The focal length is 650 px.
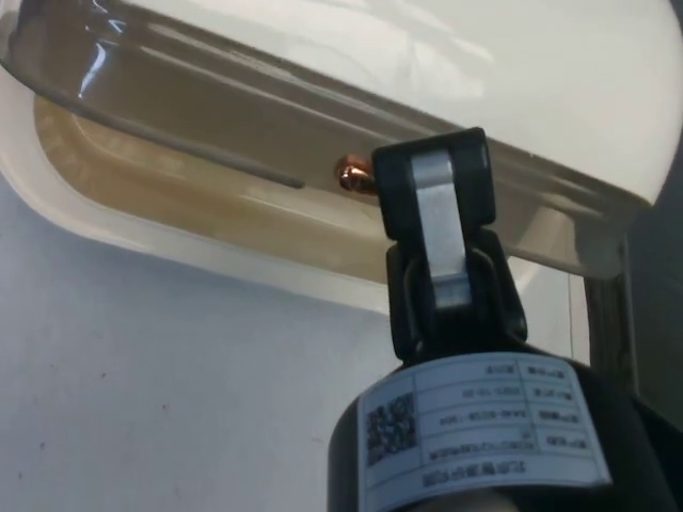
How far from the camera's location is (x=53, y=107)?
0.398m

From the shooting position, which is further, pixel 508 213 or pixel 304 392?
pixel 304 392

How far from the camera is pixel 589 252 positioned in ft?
1.052

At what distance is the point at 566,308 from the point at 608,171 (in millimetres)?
370

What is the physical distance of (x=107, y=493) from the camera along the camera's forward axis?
0.565 metres

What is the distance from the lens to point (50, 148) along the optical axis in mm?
356

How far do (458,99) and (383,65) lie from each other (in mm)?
34

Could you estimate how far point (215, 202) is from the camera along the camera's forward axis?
0.480 m

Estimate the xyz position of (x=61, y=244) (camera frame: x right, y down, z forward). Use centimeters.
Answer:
(-21.3, -1.7, 49.5)

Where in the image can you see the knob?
[352, 175]

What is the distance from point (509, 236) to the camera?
0.308 metres

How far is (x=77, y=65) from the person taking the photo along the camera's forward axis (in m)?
0.240

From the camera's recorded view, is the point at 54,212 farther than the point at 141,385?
No

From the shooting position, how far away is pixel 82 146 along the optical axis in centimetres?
45.2

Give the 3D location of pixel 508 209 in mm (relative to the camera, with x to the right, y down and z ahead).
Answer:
(75, -26, 297)

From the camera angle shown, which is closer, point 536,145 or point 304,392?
point 536,145

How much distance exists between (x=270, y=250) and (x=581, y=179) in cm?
18.8

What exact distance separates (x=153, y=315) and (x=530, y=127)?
361 mm
